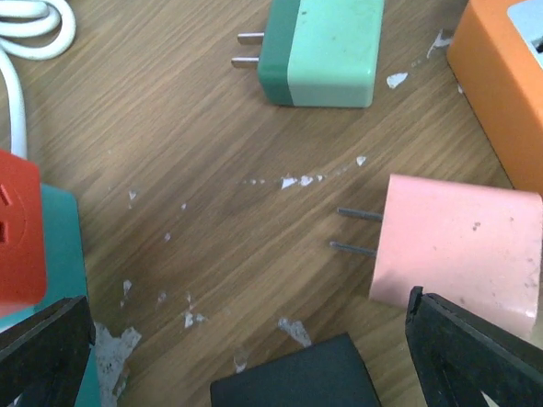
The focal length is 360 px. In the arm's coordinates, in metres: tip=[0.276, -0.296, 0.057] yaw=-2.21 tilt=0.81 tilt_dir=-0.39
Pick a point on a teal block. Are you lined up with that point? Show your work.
Teal block: pixel (60, 232)
Going straight down, the gripper lands at: (281, 318)
Gap right in the picture ≈ -0.095 m
Gap up in the picture ≈ 0.036 m
Picture right, in the arm's axes = (cos(yaw), sin(yaw)) = (cos(-2.21), sin(-2.21)) = (-0.597, -0.803)
Picture up, in the arm's axes = (-sin(yaw), cos(yaw)) = (0.803, -0.597)
Move = gap right × picture right + gap up × picture up = -0.095 × (-0.597, -0.803) + 0.036 × (0.803, -0.597) = (0.086, 0.055) m
New position = tip + move = (0.276, -0.296) + (0.086, 0.055) = (0.362, -0.241) m
Distance to move = √(0.086² + 0.055²) = 0.102 m
Lined up (within 0.02 m)? 0.102 ≥ 0.02, so no
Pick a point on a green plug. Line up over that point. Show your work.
Green plug: pixel (322, 49)
Going straight down, the gripper lands at: (281, 318)
Gap right in the picture ≈ 0.025 m
Gap up in the picture ≈ 0.095 m
Picture right, in the arm's axes = (cos(yaw), sin(yaw)) = (cos(-2.21), sin(-2.21)) = (-0.597, -0.803)
Picture up, in the arm's axes = (-sin(yaw), cos(yaw)) = (0.803, -0.597)
Move = gap right × picture right + gap up × picture up = 0.025 × (-0.597, -0.803) + 0.095 × (0.803, -0.597) = (0.061, -0.077) m
New position = tip + move = (0.276, -0.296) + (0.061, -0.077) = (0.337, -0.373) m
Distance to move = √(0.061² + (-0.077)²) = 0.098 m
Lined up before moving (within 0.02 m)? 0.098 ≥ 0.02, so no
